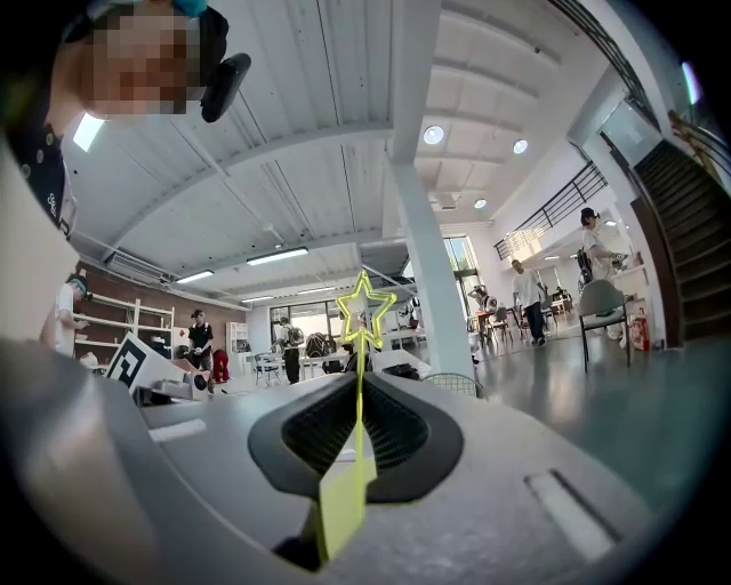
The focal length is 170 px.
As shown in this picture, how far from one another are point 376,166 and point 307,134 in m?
0.843

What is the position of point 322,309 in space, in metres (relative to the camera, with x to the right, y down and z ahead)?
(-1.026, 0.538, 4.405)

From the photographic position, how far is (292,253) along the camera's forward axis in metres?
2.723

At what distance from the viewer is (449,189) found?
5499 mm

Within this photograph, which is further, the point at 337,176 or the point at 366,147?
the point at 337,176

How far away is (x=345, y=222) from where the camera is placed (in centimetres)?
270.4

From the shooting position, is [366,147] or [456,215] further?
[456,215]

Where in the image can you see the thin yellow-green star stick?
[358, 342]

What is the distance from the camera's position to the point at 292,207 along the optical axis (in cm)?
217.6

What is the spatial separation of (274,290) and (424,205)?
4.241 metres

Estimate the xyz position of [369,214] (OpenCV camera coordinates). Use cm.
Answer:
(11.5, -115.8, 256.7)

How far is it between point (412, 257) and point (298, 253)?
2067mm

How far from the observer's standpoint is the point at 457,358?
1.019 meters

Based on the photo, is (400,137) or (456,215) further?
(456,215)

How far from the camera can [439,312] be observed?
3.634 ft

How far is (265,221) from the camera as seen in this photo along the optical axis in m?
2.317

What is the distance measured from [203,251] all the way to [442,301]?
404.6cm

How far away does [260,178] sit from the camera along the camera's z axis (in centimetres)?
160.7
